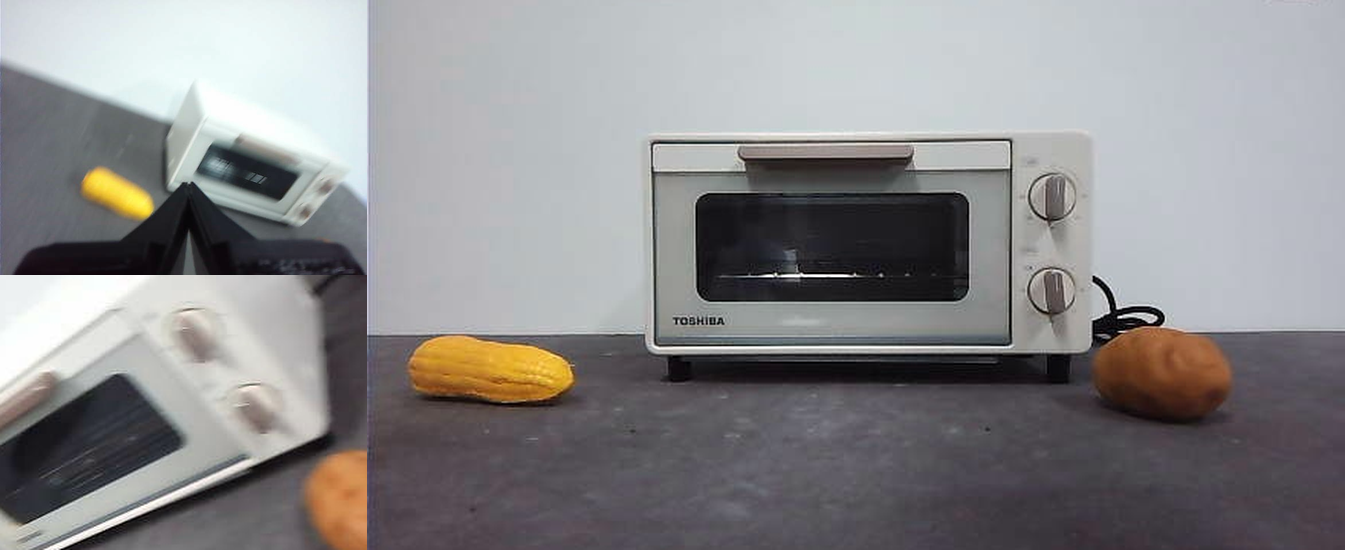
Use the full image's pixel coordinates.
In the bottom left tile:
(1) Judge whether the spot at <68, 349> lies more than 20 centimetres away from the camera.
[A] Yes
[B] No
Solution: [A]
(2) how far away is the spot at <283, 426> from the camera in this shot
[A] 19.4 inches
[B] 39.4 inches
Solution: [A]
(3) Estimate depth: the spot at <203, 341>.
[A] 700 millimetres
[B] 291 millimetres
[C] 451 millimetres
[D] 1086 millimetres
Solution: [C]
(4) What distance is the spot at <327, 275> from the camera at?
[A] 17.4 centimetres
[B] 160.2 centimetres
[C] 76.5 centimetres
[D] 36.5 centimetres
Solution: [C]
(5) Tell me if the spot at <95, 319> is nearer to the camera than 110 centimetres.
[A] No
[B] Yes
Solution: [B]
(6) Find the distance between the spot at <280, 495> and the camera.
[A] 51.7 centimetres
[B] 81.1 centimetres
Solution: [A]
